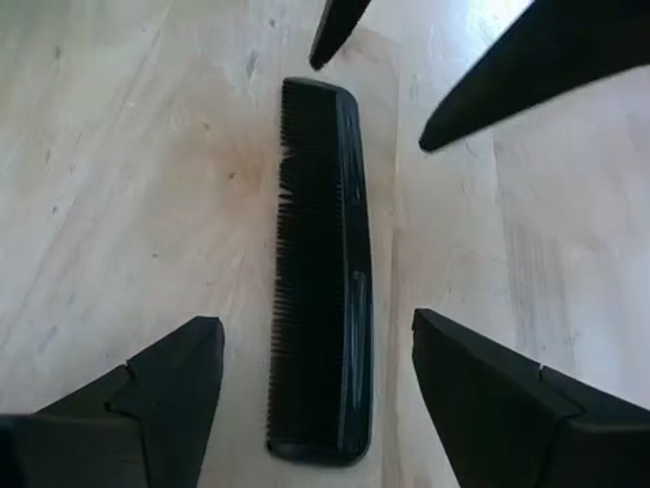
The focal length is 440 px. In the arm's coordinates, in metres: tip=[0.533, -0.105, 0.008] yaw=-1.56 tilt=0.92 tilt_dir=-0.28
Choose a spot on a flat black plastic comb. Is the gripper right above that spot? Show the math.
Flat black plastic comb: pixel (321, 273)
Spot straight below the gripper: (307, 330)
Error right in the picture ~ 0.004 m
Error up in the picture ~ 0.016 m
Picture right, in the arm's axes = (cos(yaw), sin(yaw)) = (cos(-1.56), sin(-1.56)) = (0.011, -1.000)
Picture up, in the arm's axes = (-sin(yaw), cos(yaw)) = (1.000, 0.011)
Move = error right * picture right + error up * picture up = 0.004 * (0.011, -1.000) + 0.016 * (1.000, 0.011) = (0.016, -0.004) m
New position = tip + move = (0.533, -0.105) + (0.016, -0.004) = (0.549, -0.109) m
Distance to move = sqrt(0.016**2 + (-0.004)**2) = 0.016 m
Lined up (within 0.02 m)? 0.016 < 0.02, so yes
